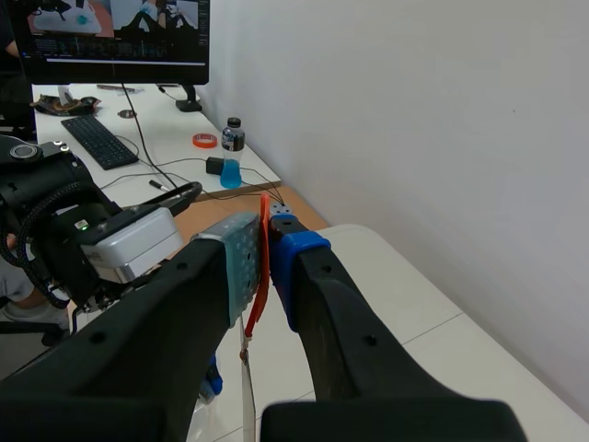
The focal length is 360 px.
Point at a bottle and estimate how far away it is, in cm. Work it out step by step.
Position in the image: (234, 135)
Endpoints: (232, 188), (233, 118)
Span in the image = √((233 - 232)² + (188 - 118)²) = 70 px
Real span ≈ 22.4 cm
Depth = focal length · real span / span in the image = 360 · 22.4 / 70 = 115.2 cm
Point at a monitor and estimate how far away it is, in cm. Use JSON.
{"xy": [70, 40], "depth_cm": 113.8}
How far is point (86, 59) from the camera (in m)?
1.188
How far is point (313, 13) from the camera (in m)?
0.954
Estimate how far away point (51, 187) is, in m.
0.257
